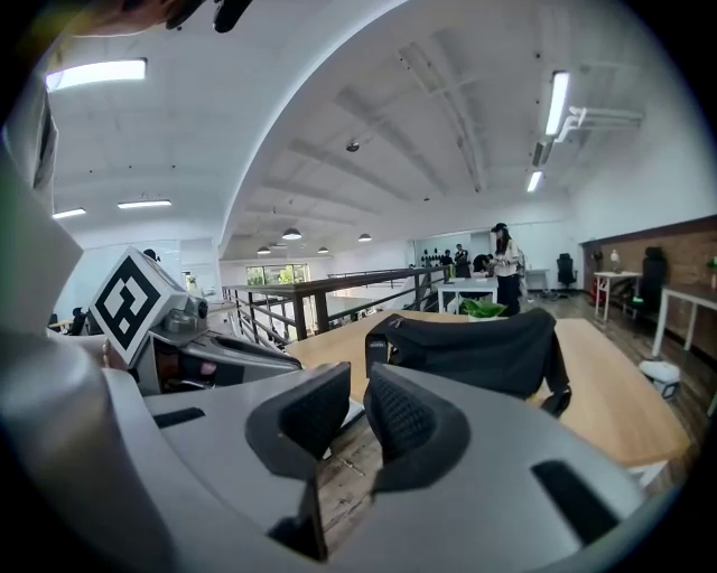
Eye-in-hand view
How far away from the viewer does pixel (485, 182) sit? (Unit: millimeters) 3930 millimeters
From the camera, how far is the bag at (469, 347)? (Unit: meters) 0.329 meters
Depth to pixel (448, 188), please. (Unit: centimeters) 484.0 centimeters
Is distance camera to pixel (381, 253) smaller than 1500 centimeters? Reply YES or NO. YES
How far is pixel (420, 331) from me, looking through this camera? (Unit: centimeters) 39.5 centimeters
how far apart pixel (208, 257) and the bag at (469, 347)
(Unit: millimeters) 5650 millimeters
